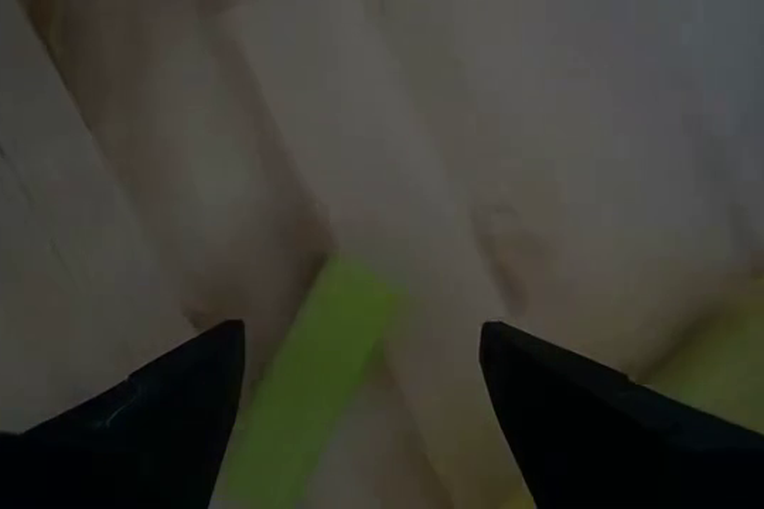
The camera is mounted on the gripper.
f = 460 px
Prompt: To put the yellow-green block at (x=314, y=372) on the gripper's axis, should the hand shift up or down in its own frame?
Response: down

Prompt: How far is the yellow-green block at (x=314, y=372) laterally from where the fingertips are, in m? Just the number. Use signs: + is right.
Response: -0.013

